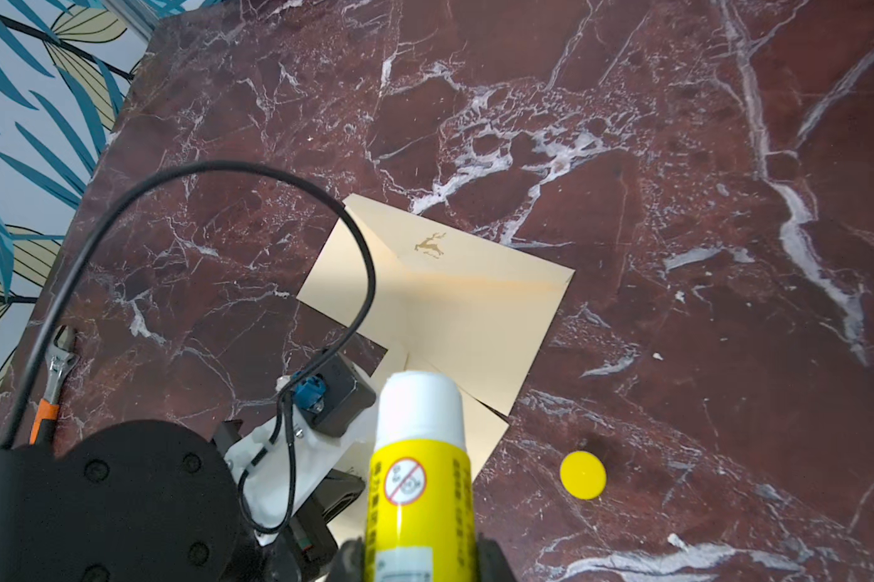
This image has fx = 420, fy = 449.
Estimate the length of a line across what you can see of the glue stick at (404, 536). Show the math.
Physical size: about 2.2 cm
Edge pixels: (365, 536), (474, 536)
Size in pixels = 474 - 365 = 109 px
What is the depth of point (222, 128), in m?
0.525
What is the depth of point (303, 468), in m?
0.210
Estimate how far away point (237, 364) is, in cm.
40.5
